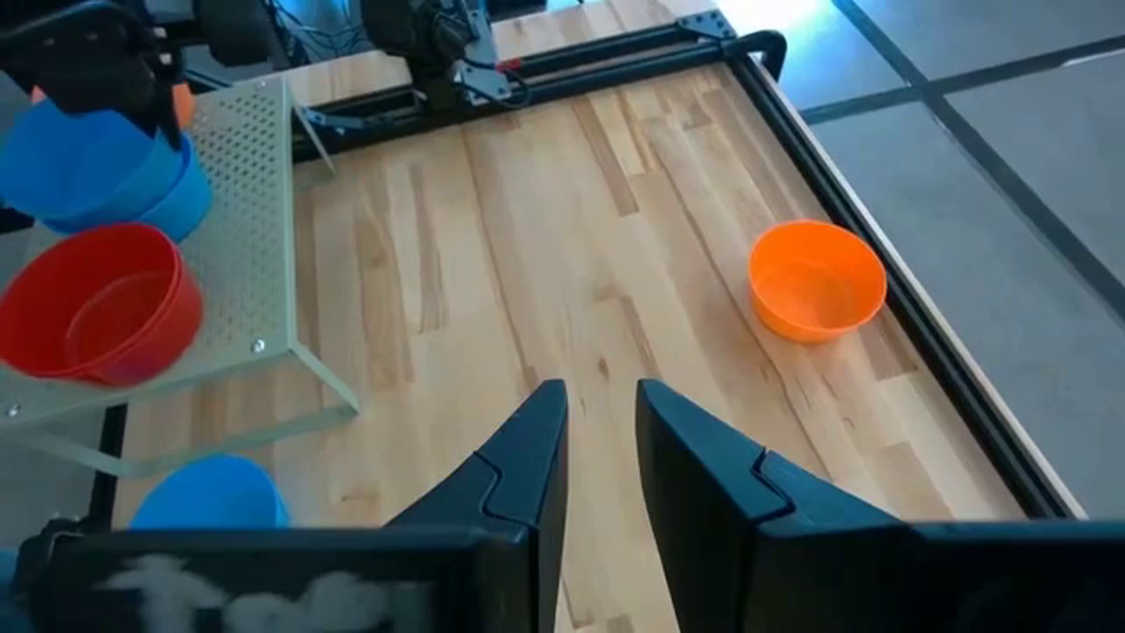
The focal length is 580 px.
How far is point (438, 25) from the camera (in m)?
0.592
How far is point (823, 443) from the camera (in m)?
0.479
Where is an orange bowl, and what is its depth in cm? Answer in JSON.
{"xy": [818, 275], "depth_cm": 55.8}
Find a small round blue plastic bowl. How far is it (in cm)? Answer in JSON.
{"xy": [220, 494], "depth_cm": 46.6}
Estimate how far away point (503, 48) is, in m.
0.775
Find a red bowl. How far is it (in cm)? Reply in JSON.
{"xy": [102, 301], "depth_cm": 42.2}
